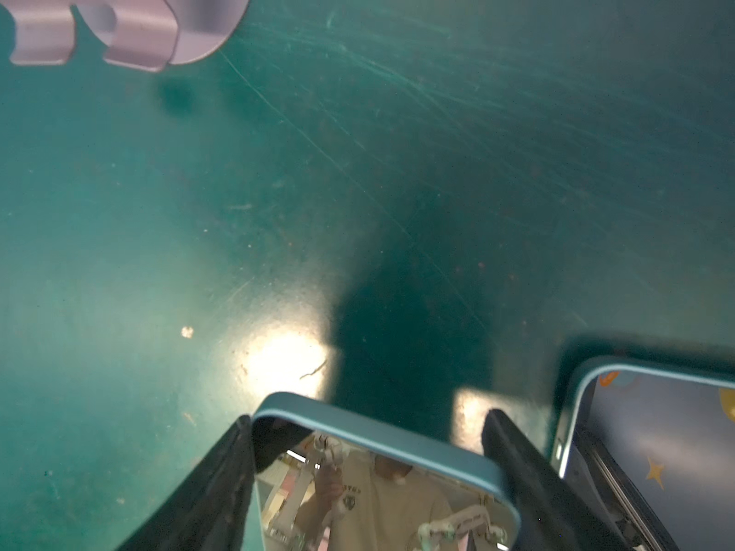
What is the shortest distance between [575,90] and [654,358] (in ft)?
0.29

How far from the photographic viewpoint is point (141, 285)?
137 mm

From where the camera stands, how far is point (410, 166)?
0.11 metres

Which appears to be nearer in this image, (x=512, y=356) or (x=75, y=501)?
(x=512, y=356)

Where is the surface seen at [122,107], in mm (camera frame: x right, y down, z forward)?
(-101, -65, 122)

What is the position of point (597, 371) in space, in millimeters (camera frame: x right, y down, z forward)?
(75, 29, 103)

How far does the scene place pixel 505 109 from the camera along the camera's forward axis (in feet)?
0.33

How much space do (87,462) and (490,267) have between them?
0.21 metres

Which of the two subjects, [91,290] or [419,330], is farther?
[91,290]

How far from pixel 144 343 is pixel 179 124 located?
0.09 metres

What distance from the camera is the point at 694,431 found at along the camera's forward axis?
10.8cm

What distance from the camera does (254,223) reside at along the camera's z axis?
12.2 centimetres

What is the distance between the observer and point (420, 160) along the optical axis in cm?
10.7

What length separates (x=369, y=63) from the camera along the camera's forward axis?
0.10 meters

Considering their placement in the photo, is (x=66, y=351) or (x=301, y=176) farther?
(x=66, y=351)

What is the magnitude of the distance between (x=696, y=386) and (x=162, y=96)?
0.707 ft

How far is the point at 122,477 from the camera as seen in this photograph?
0.16m

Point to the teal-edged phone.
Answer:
(387,496)
